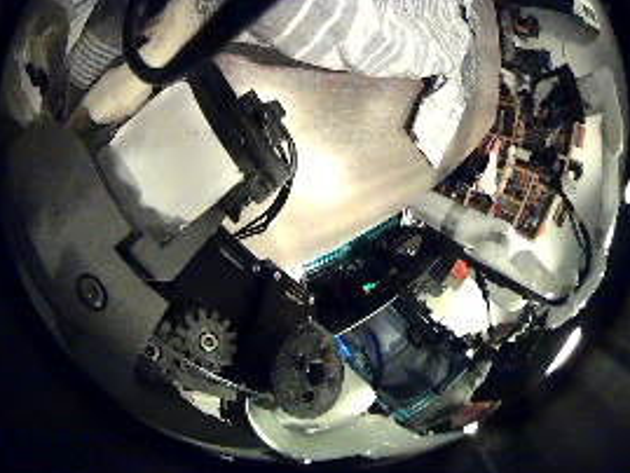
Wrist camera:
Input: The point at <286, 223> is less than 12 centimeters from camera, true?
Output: no
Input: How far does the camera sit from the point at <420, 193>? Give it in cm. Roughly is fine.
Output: approx. 33 centimeters
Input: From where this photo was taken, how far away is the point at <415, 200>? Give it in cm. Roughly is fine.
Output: approx. 34 centimeters
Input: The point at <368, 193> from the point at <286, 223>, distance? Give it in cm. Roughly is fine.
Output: approx. 12 centimeters
